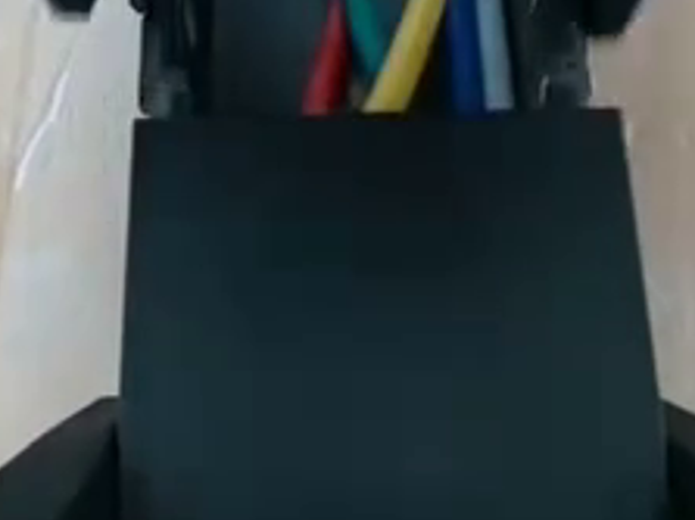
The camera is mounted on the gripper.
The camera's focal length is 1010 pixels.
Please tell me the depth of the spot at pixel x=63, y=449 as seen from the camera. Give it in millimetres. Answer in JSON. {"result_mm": 87}
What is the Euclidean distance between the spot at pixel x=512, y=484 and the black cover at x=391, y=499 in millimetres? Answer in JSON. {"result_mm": 11}
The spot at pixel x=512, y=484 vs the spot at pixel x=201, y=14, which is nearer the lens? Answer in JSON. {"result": "spot at pixel x=512, y=484"}
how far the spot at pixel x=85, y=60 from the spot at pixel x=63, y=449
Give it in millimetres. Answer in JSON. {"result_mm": 95}
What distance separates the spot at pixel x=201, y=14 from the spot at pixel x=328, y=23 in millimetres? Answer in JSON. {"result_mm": 15}
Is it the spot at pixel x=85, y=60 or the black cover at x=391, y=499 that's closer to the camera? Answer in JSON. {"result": "black cover at x=391, y=499"}
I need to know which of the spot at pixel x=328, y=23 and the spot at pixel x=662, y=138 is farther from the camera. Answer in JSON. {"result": "spot at pixel x=662, y=138"}
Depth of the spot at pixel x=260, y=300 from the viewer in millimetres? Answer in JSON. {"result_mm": 93}
